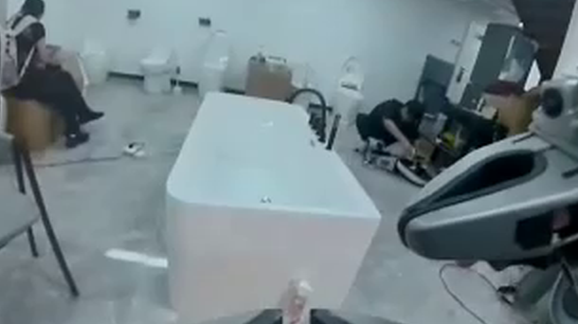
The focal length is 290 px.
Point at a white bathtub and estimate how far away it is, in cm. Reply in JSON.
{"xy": [264, 211], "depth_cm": 88.2}
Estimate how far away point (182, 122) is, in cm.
296.1
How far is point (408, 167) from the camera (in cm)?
300.6
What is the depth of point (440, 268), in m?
1.689
